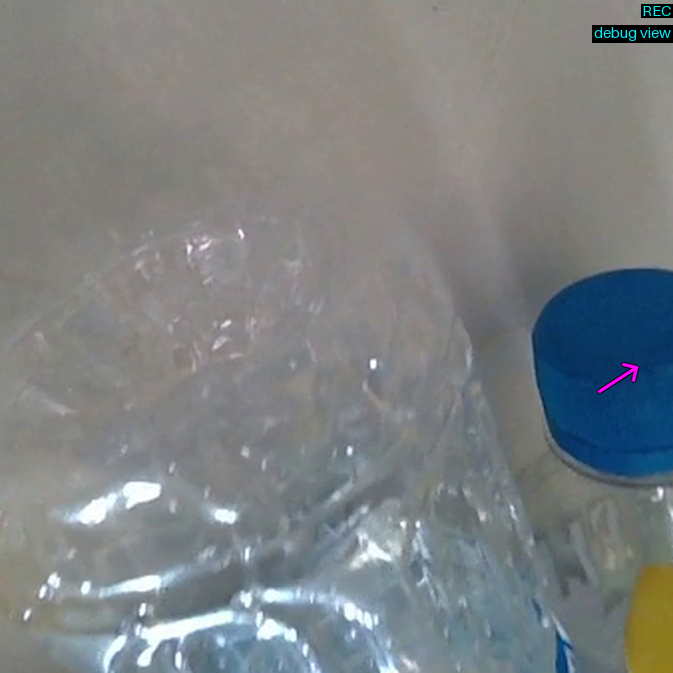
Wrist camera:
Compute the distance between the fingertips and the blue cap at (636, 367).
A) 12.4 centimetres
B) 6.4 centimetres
B) 6.4 centimetres
